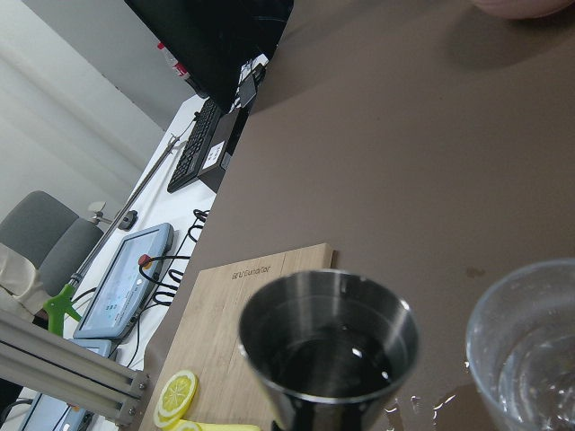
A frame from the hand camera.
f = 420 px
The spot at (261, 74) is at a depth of 121.8 cm.
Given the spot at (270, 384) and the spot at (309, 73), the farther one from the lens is the spot at (309, 73).
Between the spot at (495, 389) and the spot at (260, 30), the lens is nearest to the spot at (495, 389).
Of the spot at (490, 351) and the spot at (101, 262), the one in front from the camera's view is the spot at (490, 351).
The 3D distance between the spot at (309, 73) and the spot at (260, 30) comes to 30.5 cm.
